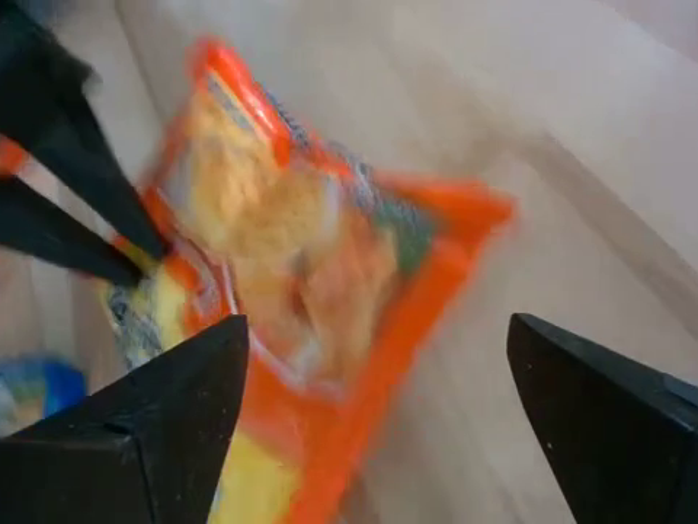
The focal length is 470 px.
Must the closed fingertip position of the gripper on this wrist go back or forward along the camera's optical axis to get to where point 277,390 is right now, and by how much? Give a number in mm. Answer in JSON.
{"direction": "forward", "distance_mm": 24}

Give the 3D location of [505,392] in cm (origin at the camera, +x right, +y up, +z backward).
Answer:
(4.3, -3.6, -13.2)

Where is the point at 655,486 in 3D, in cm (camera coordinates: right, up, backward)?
(4.2, -3.1, -6.5)

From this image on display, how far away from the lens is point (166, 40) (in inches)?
10.06

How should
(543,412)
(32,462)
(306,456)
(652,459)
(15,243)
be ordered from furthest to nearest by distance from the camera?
(15,243) > (306,456) > (543,412) > (652,459) > (32,462)

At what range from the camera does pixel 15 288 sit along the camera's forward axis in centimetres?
23.3

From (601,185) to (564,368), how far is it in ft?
0.261

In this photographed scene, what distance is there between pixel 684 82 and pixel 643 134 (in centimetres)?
2.0

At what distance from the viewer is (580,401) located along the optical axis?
8.0 cm

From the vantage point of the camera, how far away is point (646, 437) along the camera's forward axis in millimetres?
66

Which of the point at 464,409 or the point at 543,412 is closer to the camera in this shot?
the point at 543,412

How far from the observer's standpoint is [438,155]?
0.543 feet

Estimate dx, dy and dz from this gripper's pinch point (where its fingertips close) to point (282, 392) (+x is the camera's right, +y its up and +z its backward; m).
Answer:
(-0.028, -0.018, -0.024)

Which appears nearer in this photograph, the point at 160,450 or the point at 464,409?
the point at 160,450

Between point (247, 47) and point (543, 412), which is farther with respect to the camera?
point (247, 47)

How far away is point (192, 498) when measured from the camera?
77 mm

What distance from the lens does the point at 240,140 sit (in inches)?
6.00

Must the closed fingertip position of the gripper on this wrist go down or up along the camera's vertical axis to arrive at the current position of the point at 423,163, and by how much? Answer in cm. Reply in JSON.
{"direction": "up", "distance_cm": 5.2}

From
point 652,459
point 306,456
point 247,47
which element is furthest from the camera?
point 247,47

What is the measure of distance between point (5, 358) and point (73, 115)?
13.3cm

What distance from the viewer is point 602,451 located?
2.96 inches

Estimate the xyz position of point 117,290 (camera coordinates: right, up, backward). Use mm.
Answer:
(-89, -11, -181)

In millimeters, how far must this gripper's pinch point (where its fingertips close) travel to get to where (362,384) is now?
20

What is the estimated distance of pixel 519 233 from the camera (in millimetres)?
145

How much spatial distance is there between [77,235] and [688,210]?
191mm

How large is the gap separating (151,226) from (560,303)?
135 millimetres
